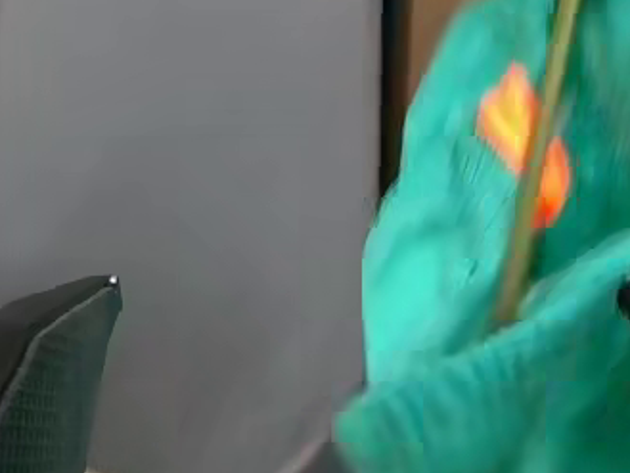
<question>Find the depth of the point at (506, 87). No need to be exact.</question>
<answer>142 millimetres</answer>
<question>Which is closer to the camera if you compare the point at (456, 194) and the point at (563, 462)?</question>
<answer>The point at (563, 462)</answer>
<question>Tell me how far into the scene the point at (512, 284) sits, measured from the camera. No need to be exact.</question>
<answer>122 millimetres</answer>
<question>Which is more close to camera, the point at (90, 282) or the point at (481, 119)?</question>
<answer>The point at (90, 282)</answer>
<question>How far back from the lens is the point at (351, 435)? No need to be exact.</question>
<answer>108 millimetres</answer>
